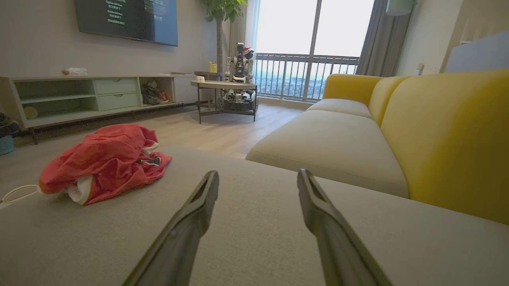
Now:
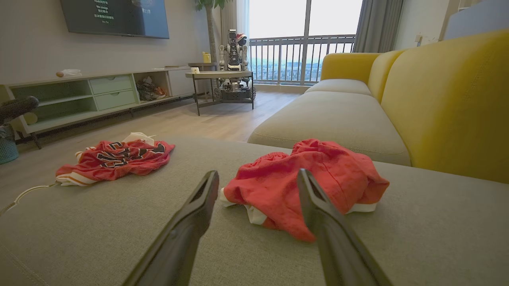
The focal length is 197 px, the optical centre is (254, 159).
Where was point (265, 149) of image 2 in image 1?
[263, 169]
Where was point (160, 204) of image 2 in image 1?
[150, 223]
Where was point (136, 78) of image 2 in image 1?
[141, 82]
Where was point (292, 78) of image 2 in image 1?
[295, 93]
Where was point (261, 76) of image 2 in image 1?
[265, 89]
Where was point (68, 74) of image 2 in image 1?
[74, 72]
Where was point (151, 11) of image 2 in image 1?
[162, 18]
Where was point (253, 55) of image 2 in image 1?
[258, 68]
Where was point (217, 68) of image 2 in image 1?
[222, 78]
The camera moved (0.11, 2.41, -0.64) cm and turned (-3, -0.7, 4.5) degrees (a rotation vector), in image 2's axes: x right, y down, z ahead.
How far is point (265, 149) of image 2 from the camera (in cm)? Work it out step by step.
Same point in image 1: (263, 169)
Lens distortion: small
Corrected for the turn = (263, 169) rotated by (3, 0.7, -4.5) degrees = (266, 158)
Parallax in y = 158 − 149 = 9 px, too small to triangulate
Depth ≈ 51.7 cm
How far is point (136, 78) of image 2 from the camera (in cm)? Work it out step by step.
Same point in image 1: (141, 82)
Lens distortion: small
Corrected for the turn = (141, 82) rotated by (3, 0.7, -4.5) degrees = (136, 80)
Parallax in y = 80 − 78 = 2 px, too small to triangulate
Depth ≈ 240.3 cm
